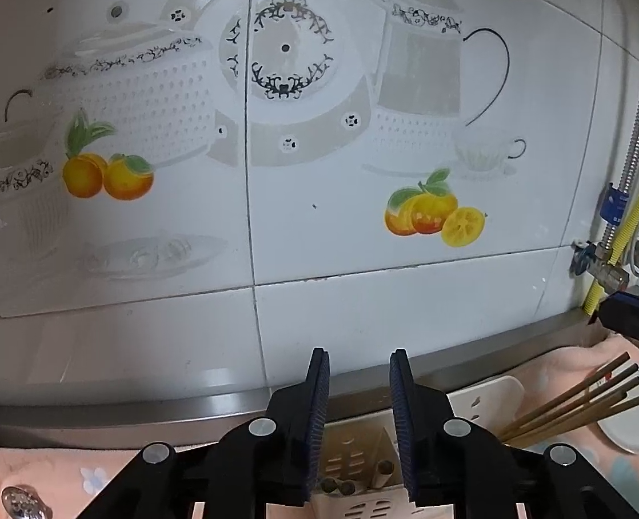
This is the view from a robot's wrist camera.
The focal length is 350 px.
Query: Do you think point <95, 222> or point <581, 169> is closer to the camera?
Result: The nearer one is point <95, 222>.
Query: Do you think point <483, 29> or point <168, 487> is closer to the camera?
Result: The nearer one is point <168, 487>.
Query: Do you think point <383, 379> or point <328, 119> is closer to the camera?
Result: The nearer one is point <328, 119>.
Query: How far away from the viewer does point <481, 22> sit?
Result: Looks like 7.7 inches.
